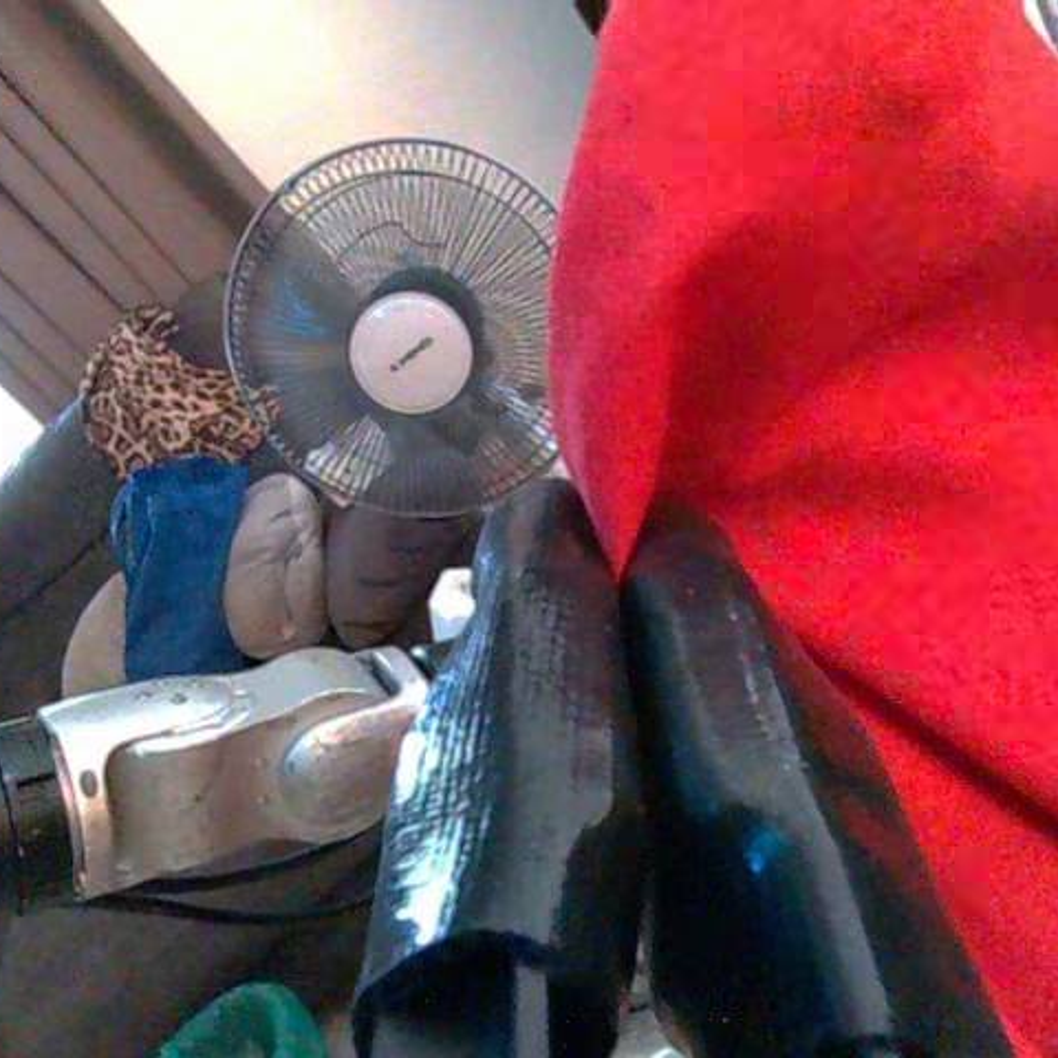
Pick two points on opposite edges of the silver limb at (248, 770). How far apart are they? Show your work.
Physical span ≈ 5.6 cm
Edge pixels: (227, 678), (266, 845)
Span in the image = √((266 − 227)² + (845 − 678)²) = 171 px
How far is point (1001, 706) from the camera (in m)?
0.092
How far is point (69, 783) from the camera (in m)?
0.254
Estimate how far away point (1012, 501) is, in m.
0.099
